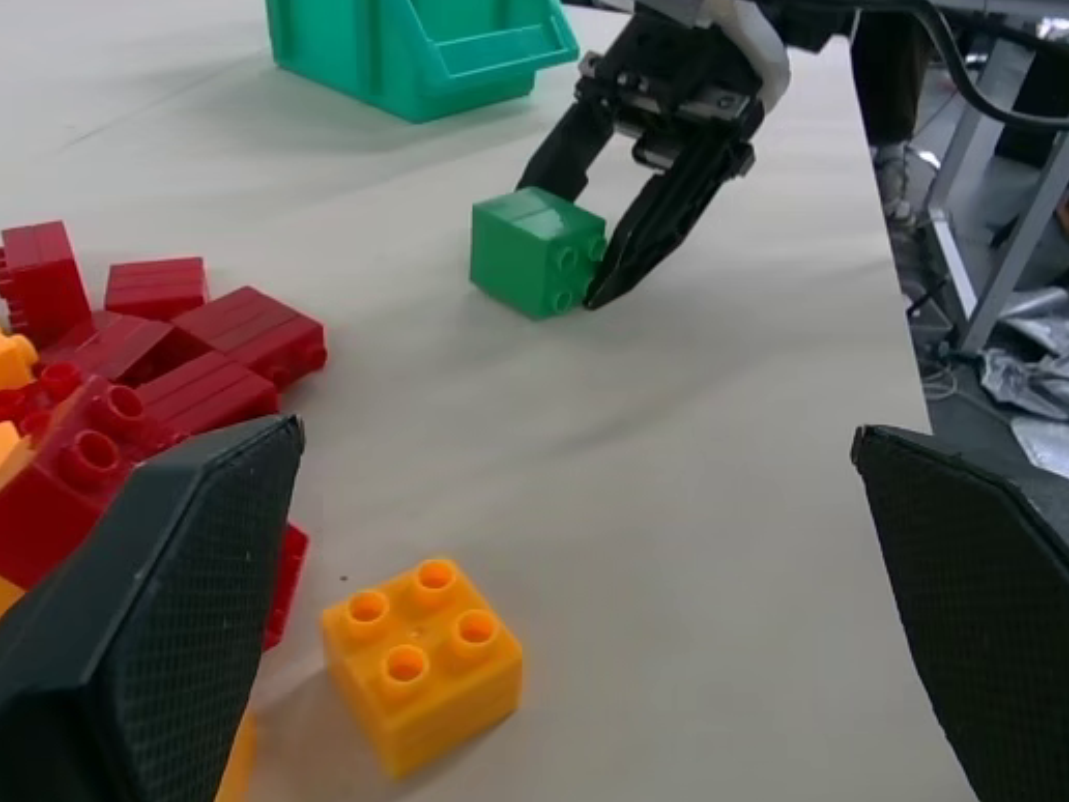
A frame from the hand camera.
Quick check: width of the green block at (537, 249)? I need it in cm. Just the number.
4.8
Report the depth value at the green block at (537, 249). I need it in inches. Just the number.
11.0
